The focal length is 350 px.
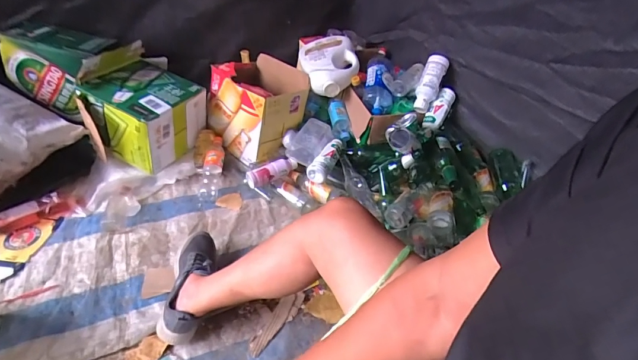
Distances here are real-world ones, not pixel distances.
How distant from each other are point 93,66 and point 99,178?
35.5 centimetres

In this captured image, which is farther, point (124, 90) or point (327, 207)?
point (124, 90)

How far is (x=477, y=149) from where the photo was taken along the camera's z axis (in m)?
1.109

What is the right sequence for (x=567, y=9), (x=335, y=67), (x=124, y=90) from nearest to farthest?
(x=567, y=9), (x=124, y=90), (x=335, y=67)

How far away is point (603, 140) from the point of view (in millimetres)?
237

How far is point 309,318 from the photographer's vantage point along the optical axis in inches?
35.42

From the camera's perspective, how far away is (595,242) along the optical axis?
204 mm

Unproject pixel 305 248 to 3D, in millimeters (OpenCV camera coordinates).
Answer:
(-23, 118, 613)

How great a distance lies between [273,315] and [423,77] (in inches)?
33.22

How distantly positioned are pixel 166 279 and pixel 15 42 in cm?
83.1

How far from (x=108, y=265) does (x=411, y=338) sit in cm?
88.1

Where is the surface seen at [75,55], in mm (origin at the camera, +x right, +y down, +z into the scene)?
(-754, -385, 1099)

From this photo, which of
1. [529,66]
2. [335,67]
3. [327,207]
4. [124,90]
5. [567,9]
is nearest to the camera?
[327,207]

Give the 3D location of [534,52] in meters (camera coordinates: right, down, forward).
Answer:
(0.587, -0.347, 0.966)

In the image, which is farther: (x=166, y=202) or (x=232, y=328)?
(x=166, y=202)

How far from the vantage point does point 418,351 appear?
1.180ft

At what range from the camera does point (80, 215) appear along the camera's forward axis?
105.6 centimetres

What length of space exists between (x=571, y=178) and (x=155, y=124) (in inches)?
41.17

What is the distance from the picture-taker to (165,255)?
985mm

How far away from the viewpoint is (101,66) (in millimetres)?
1063

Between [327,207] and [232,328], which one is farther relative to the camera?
[232,328]

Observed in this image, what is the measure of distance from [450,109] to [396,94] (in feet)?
0.611

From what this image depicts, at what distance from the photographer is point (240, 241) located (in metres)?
1.039
